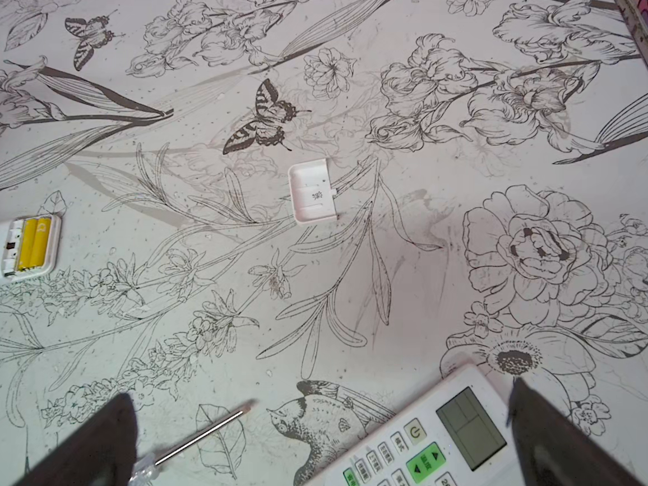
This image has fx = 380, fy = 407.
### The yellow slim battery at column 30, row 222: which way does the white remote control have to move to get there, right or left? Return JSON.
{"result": "left"}

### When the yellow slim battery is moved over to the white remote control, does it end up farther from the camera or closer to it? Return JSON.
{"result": "closer"}

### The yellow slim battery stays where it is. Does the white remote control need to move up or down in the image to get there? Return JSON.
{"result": "up"}

